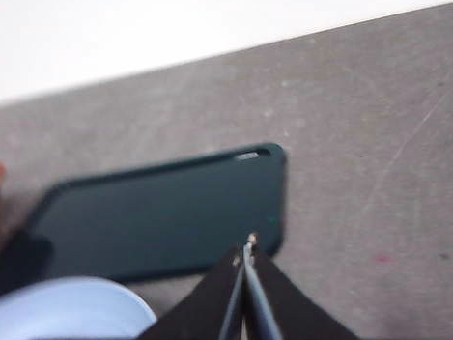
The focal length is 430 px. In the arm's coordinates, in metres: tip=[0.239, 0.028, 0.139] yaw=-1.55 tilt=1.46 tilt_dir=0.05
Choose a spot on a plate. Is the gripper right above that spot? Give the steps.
Plate: pixel (68, 307)
Spot straight below the gripper: below the picture
Gap right in the picture ≈ -0.163 m
Gap up in the picture ≈ 0.139 m
Picture right, in the arm's axes = (cos(yaw), sin(yaw)) = (cos(-1.55), sin(-1.55)) = (0.021, -1.000)
Picture up, in the arm's axes = (-sin(yaw), cos(yaw)) = (1.000, 0.021)
Move = gap right × picture right + gap up × picture up = -0.163 × (0.021, -1.000) + 0.139 × (1.000, 0.021) = (0.136, 0.166) m
Target = tip + move = (0.239, 0.028) + (0.136, 0.166) = (0.375, 0.194) m
Length of the move = √(0.136² + 0.166²) = 0.215 m
Lined up (within 0.02 m)? 0.215 ≥ 0.02, so no
